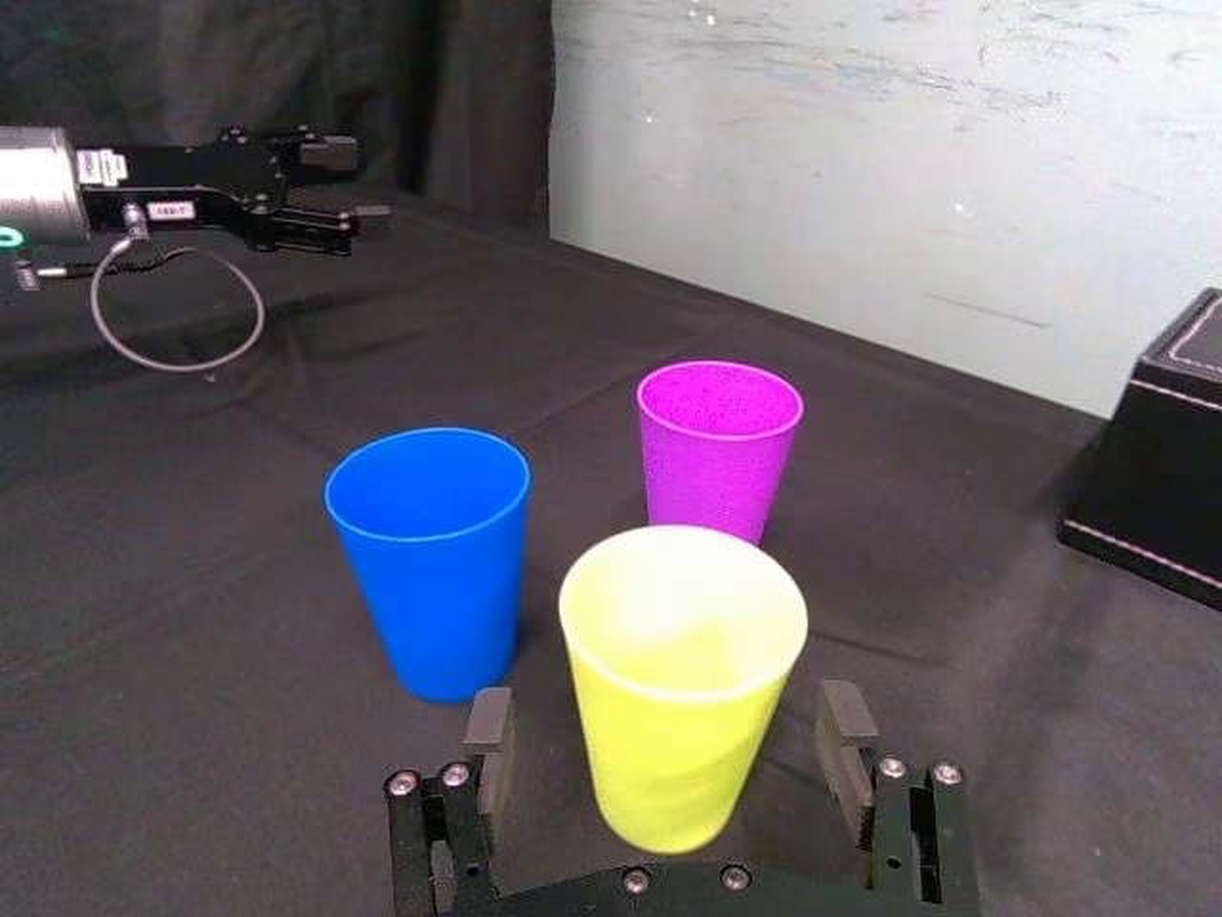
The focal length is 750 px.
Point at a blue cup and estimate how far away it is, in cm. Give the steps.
Pixel: (426, 505)
Edges: (406, 432), (504, 675)
Apparent size = √((504 − 406)² + (675 − 432)²) = 262 px
Real size ≈ 9.4 cm
Distance = focal length × real size ÷ apparent size = 750 × 9.4 ÷ 262 = 26.9 cm
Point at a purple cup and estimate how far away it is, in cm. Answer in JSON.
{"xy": [718, 421], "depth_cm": 33.3}
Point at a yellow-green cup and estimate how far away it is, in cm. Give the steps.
Pixel: (680, 619)
Edges: (665, 527), (725, 824)
Apparent size = √((725 − 665)² + (824 − 527)²) = 303 px
Real size ≈ 9.1 cm
Distance = focal length × real size ÷ apparent size = 750 × 9.1 ÷ 303 = 22.5 cm
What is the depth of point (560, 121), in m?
1.015
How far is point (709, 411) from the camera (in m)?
0.331
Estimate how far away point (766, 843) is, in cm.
22.7
